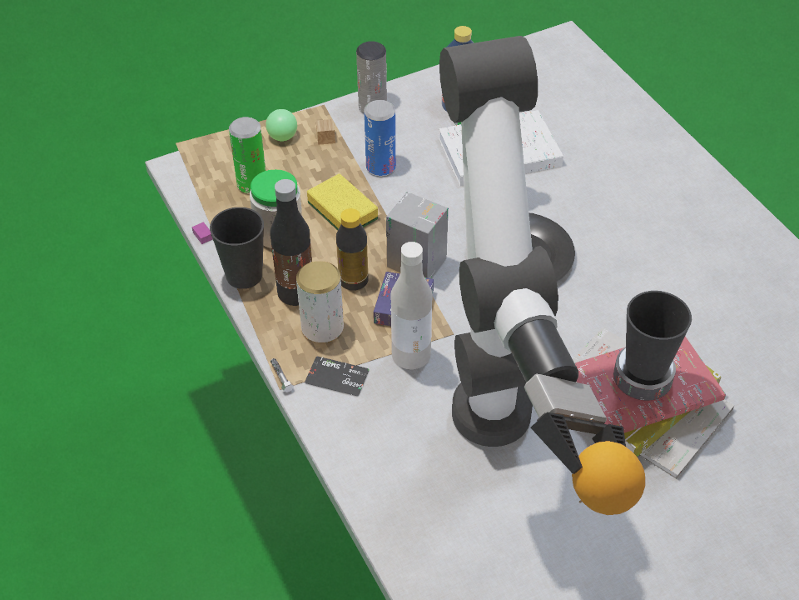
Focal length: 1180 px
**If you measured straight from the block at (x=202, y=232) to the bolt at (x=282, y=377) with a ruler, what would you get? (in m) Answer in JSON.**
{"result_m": 0.34}

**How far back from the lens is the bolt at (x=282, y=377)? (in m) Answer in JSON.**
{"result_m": 1.77}

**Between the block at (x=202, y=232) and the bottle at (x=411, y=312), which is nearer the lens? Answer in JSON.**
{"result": "bottle"}

